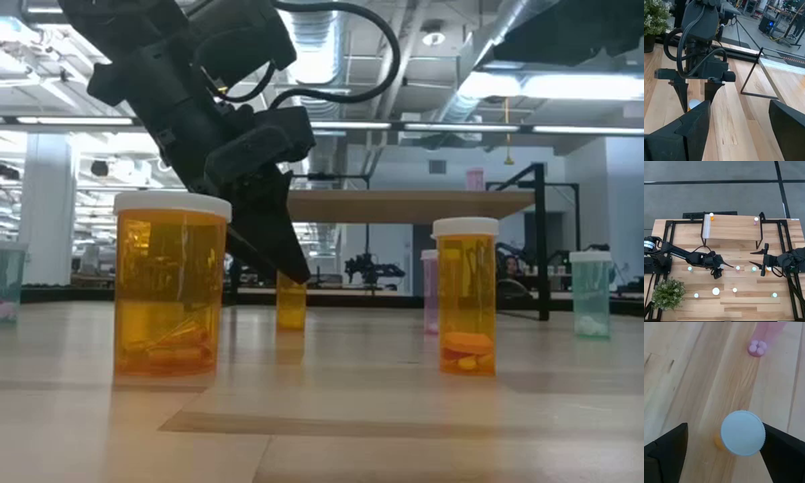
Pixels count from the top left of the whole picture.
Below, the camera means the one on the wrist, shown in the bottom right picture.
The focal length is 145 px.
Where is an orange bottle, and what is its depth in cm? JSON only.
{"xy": [742, 433], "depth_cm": 8.2}
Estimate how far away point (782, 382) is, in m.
0.162
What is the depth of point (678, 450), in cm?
8.2
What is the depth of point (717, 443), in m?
0.140
